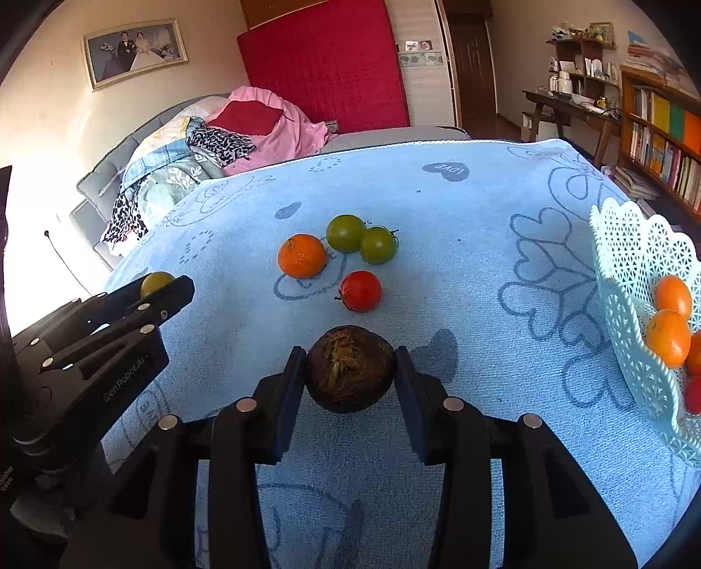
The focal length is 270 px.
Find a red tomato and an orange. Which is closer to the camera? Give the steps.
Red tomato: at (360, 290), depth ≈ 17.8 cm
Orange: at (301, 255), depth ≈ 20.9 cm
Compare the depths: 17.8 < 20.9
Closer to the camera: red tomato
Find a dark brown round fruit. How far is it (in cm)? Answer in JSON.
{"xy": [349, 374], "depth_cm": 10.3}
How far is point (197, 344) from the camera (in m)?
0.20
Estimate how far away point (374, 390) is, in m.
0.10
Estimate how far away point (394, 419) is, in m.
0.13
